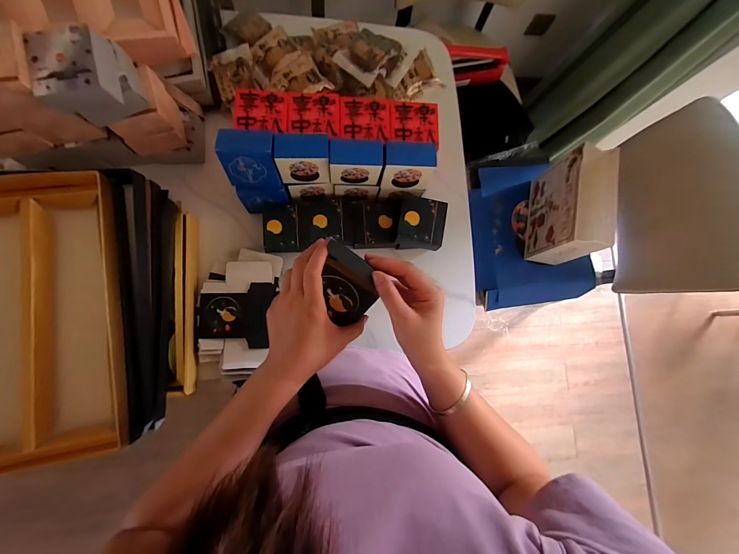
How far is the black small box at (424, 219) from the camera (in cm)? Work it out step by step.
Opposite edges: (421, 197), (413, 249)
Actual size ≈ 10.3 cm
Size in the image = √((421 - 413)² + (249 - 197)²) = 53 px
Focal length ≈ 330 px
Depth = focal length · actual size / size in the image = 330 · 10.3 / 53 = 64.1 cm
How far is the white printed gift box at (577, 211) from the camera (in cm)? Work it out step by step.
Opposite edges: (576, 147), (576, 259)
Actual size ≈ 31.7 cm
Size in the image = 259 - 147 = 112 px
Depth = focal length · actual size / size in the image = 330 · 31.7 / 112 = 93.4 cm
